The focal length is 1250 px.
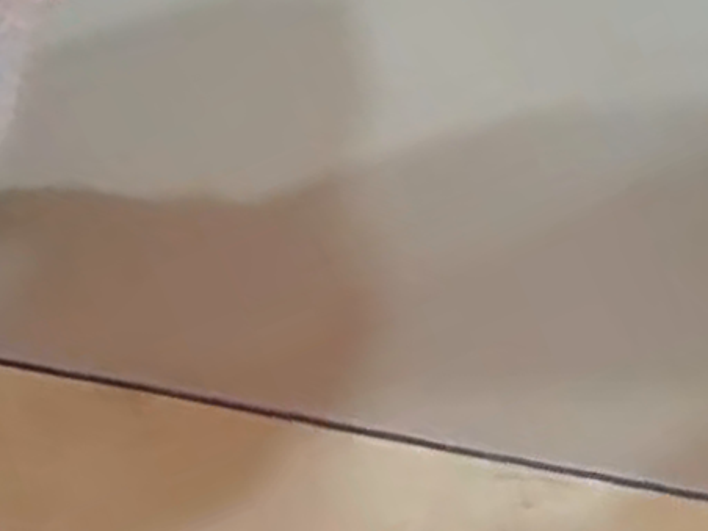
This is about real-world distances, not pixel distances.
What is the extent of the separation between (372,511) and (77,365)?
0.12 meters

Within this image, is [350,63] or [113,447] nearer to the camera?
[113,447]

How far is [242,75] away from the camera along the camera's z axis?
0.51 meters

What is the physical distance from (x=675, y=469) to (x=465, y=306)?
9.9cm

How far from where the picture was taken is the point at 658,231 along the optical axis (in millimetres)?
498

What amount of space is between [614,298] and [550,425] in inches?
2.21

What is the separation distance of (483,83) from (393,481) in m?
0.16

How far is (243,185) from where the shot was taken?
19.61 inches

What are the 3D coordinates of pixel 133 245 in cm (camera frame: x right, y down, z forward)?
(-8.6, -0.8, 48.9)

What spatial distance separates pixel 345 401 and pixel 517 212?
101 mm

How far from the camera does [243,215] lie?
494mm

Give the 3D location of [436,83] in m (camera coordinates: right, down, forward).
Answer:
(0.033, -0.073, 0.510)

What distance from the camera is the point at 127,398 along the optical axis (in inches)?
18.59

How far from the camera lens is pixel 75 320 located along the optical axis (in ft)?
1.57

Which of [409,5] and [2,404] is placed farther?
[409,5]

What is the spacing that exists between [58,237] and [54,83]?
6.5cm

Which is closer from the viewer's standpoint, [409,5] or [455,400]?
[455,400]

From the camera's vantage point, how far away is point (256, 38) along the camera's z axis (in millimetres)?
520

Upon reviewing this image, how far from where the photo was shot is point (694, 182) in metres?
0.50

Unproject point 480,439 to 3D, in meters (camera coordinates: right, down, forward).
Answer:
(0.047, 0.066, 0.473)

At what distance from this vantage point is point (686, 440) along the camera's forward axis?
47.9cm
